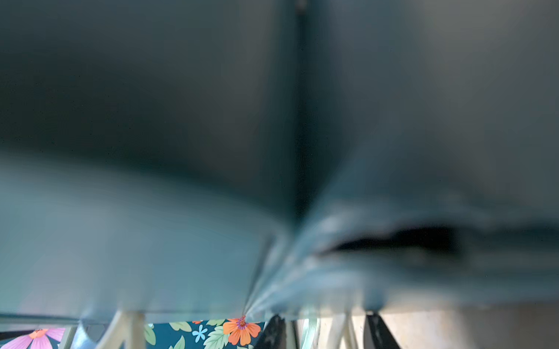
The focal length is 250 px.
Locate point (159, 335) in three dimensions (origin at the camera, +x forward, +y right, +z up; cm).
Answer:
(57.1, -25.6, -32.7)

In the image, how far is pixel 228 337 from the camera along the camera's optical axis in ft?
1.905

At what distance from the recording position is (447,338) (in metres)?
0.089

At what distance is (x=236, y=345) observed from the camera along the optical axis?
574mm

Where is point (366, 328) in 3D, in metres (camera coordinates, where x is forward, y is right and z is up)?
(0.082, 0.031, -0.051)

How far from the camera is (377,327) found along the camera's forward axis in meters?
0.077

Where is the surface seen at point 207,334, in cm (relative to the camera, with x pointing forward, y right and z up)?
(58.0, -15.9, -34.0)

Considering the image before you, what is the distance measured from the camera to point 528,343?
60 mm

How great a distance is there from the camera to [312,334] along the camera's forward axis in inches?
9.66

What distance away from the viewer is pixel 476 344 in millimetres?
76

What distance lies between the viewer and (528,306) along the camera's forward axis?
0.201 feet

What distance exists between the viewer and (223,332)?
584 mm
